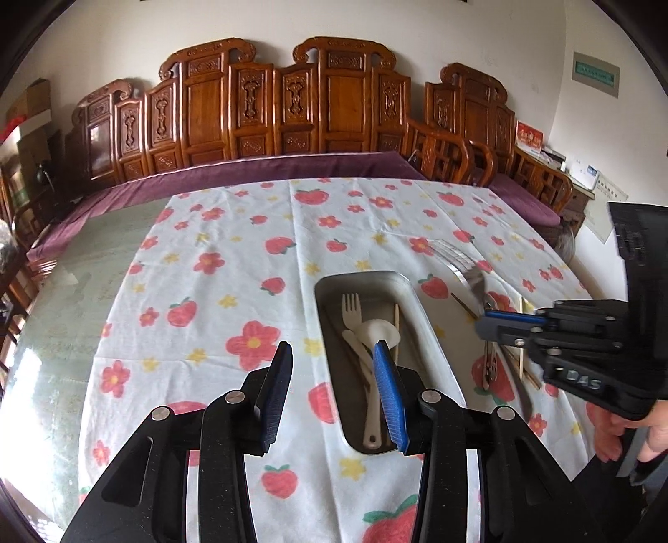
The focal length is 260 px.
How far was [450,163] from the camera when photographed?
86.0 cm

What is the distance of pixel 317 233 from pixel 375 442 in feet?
1.174

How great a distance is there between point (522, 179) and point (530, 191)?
4.58 inches

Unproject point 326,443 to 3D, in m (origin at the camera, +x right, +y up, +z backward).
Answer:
(-0.007, -0.160, -0.222)

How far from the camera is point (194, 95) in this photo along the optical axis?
2.855 feet

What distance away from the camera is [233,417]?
2.66 inches

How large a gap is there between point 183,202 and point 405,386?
0.662m

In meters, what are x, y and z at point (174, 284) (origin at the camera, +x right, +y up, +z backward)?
(-0.257, 0.000, -0.358)

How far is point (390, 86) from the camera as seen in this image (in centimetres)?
100.6

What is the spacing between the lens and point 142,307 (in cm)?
32.0

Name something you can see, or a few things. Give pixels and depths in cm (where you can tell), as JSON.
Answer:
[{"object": "glass-topped table", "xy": [62, 293]}, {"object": "white fork", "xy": [350, 305], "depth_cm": 32.2}, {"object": "cloth", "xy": [234, 267], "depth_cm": 39.1}, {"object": "white ladle", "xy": [377, 330], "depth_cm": 29.2}, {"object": "metal tray", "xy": [421, 335], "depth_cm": 28.6}]

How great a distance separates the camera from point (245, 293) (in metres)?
0.356

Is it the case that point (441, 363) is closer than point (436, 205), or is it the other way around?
point (441, 363)

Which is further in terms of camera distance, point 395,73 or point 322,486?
point 395,73

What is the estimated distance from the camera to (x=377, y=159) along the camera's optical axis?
109.7cm

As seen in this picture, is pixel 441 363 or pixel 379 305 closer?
pixel 441 363

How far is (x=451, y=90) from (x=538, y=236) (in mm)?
1074

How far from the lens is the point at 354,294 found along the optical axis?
329 mm
